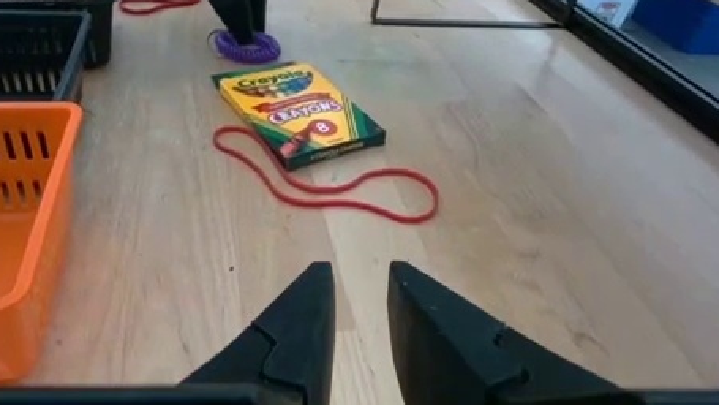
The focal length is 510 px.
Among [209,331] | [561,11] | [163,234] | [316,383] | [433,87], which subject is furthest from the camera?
[561,11]

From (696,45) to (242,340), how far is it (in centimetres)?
330.3

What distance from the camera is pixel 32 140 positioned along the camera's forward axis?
0.213 meters

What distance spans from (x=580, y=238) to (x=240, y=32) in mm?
274

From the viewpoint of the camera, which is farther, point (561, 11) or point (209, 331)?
point (561, 11)

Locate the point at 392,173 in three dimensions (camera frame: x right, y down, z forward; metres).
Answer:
(0.019, -0.017, 0.305)

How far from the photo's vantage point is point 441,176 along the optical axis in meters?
0.311

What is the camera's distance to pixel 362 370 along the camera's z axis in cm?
20.4

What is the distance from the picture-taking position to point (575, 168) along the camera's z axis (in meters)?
0.340

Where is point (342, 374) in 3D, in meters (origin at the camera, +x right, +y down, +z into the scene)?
(-0.007, 0.067, 0.201)

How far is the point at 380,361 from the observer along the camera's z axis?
209 millimetres

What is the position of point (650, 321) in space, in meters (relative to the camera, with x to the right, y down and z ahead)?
(0.133, 0.055, 0.249)

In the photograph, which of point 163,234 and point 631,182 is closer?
point 163,234

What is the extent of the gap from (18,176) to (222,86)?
0.147m

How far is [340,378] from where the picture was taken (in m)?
0.200

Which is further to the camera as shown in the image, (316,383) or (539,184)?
(539,184)

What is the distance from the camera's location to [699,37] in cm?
273.0

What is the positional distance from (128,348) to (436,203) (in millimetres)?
174

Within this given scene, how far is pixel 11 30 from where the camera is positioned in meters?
0.279

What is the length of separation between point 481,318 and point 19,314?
0.136 m

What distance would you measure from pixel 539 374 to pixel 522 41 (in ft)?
1.587

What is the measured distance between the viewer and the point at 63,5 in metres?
0.300

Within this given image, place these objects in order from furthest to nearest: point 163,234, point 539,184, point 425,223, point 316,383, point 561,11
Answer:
1. point 561,11
2. point 539,184
3. point 425,223
4. point 163,234
5. point 316,383
